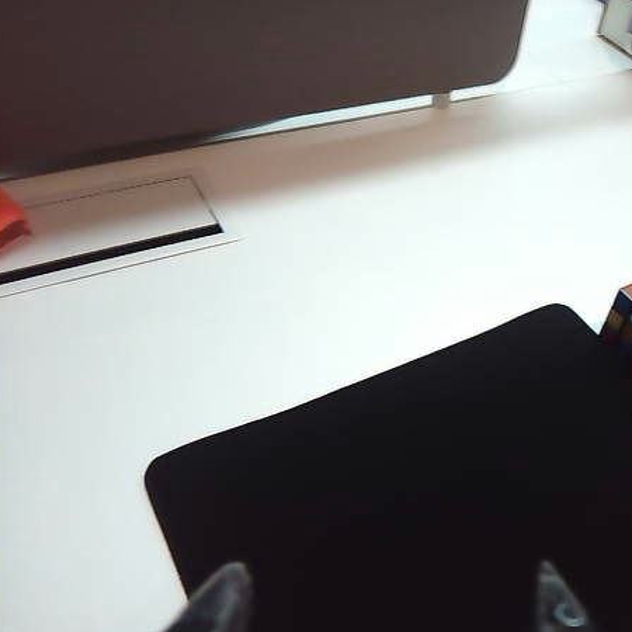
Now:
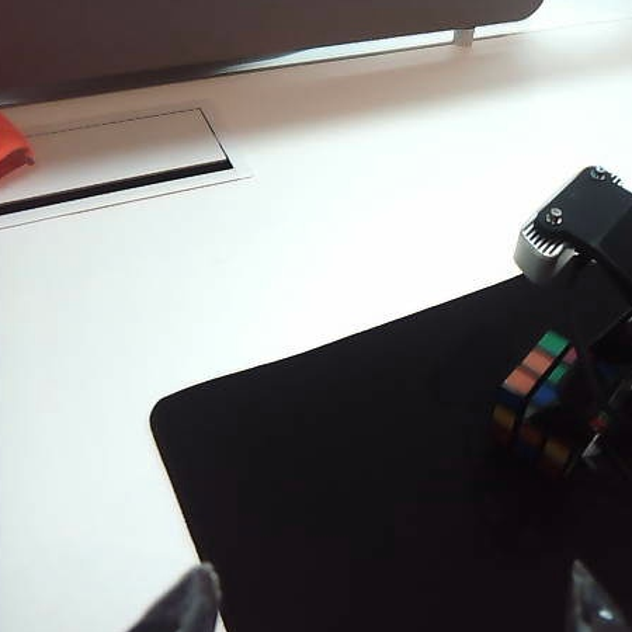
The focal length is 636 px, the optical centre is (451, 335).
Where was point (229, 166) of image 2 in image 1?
[220, 230]
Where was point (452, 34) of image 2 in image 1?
[430, 98]
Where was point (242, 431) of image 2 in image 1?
[234, 487]
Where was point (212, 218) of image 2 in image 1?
[204, 280]
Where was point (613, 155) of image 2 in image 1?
[587, 206]
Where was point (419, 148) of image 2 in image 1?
[402, 206]
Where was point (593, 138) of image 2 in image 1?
[568, 191]
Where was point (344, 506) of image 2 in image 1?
[336, 557]
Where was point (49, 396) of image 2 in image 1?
[46, 459]
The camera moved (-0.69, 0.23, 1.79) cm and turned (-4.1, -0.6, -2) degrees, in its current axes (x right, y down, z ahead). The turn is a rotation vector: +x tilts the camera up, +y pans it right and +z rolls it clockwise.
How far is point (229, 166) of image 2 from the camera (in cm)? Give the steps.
Match in image 1: (220, 230)
Lens distortion: small
Without the rotation = (220, 230) rotated by (4.1, 0.6, 2) degrees = (229, 175)
Disparity in y = 175 - 166 = 9 px, too small to triangulate
Estimated depth: about 55.3 cm
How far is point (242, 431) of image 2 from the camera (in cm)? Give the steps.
Match in image 1: (234, 487)
Lens distortion: small
Without the rotation = (234, 487) rotated by (4.1, 0.6, 2) degrees = (240, 432)
Disparity in x = 240 - 242 = -2 px, too small to triangulate
Estimated depth: about 39.9 cm
